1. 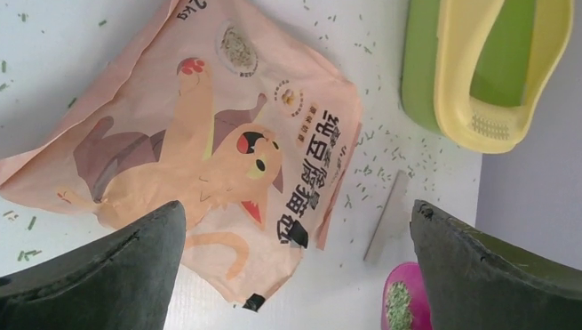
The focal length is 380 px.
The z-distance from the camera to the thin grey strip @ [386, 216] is twenty-three inches.
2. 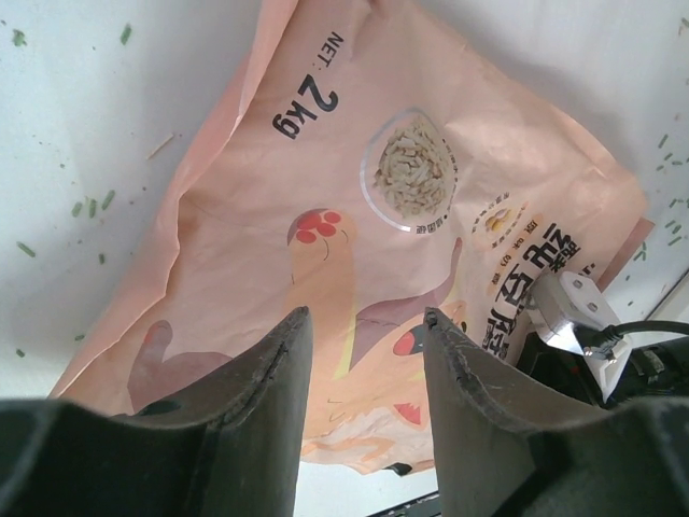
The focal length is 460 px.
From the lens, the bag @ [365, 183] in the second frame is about eight inches away.
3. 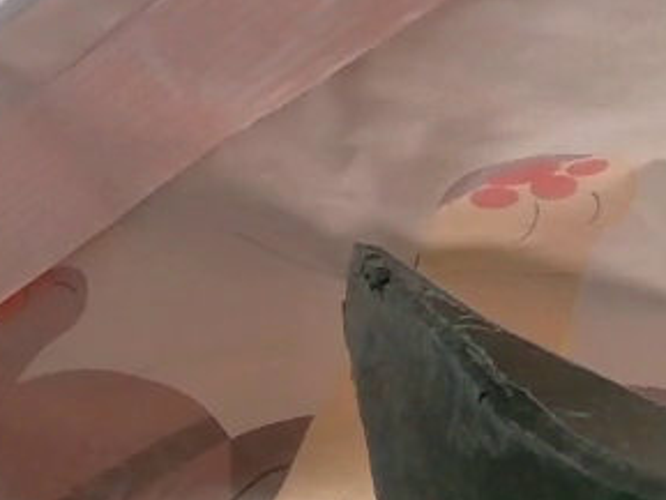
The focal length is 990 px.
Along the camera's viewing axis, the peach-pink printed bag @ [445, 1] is six inches out.
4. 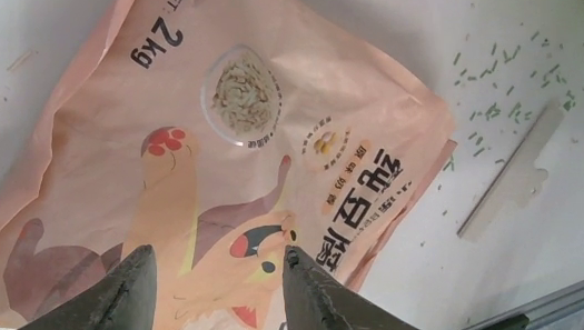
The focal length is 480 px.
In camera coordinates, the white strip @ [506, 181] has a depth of twenty inches.
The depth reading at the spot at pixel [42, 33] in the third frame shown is six inches.
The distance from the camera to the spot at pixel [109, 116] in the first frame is twelve inches.
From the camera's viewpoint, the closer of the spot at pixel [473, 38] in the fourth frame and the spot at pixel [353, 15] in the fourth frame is the spot at pixel [353, 15] in the fourth frame.
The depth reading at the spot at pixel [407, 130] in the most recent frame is thirteen inches.
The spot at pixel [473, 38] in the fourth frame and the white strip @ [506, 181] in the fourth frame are seven inches apart.
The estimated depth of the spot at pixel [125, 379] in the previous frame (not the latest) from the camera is seven inches.
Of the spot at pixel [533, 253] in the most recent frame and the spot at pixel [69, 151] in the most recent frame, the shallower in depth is the spot at pixel [69, 151] in the most recent frame.
